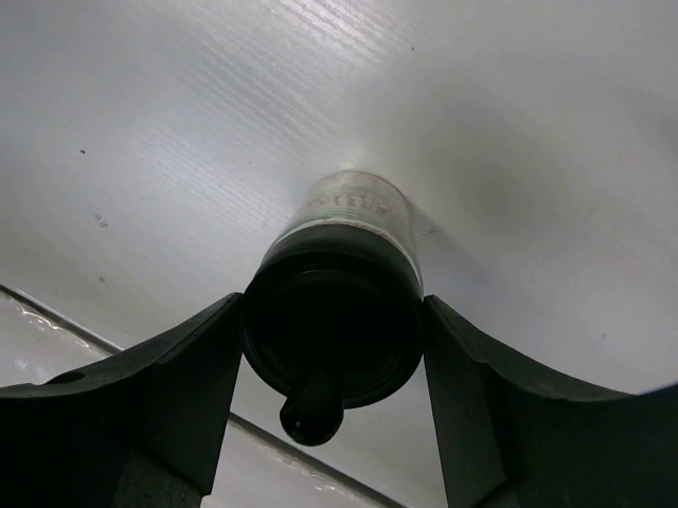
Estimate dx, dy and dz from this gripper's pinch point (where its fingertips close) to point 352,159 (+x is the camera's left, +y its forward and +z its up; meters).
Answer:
(-0.008, 0.072, 0.068)

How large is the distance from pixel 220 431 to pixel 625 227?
222mm

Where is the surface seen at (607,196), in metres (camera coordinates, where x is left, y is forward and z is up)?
(-0.136, 0.216, 0.029)

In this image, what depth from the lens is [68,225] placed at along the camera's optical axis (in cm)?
25.1

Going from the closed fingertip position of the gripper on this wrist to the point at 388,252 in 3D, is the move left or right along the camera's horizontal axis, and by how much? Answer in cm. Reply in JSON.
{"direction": "right", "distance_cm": 2.0}

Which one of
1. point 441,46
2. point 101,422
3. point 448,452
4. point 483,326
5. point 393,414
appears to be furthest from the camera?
point 393,414

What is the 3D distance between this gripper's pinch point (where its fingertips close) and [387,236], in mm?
34

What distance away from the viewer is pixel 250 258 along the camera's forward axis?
0.249 m

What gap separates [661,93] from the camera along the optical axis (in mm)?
196

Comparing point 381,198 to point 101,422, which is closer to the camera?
point 101,422

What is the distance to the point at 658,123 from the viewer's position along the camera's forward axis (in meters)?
0.201

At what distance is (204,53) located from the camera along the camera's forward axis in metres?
0.207

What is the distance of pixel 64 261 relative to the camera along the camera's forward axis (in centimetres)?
26.1

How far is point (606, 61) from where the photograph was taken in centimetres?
19.3

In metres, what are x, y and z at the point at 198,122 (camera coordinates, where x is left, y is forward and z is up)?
(0.080, 0.220, 0.069)

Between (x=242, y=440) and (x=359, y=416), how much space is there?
0.091 metres

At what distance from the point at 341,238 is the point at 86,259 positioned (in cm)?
20.2

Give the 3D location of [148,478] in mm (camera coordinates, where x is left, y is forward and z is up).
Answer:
(39, 81, -45)

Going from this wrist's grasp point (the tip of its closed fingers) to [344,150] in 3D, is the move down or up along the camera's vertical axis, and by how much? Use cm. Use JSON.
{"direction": "up", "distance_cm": 7.2}

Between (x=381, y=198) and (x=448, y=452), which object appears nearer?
(x=448, y=452)

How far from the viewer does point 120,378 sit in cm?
7.4

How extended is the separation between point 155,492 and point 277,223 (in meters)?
0.168

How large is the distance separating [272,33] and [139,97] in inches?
3.14

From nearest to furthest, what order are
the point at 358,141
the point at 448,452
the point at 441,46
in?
the point at 448,452 → the point at 441,46 → the point at 358,141

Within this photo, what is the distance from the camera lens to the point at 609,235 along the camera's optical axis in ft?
0.735

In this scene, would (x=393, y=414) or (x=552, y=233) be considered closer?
(x=552, y=233)

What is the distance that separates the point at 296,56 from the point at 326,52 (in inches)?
0.61
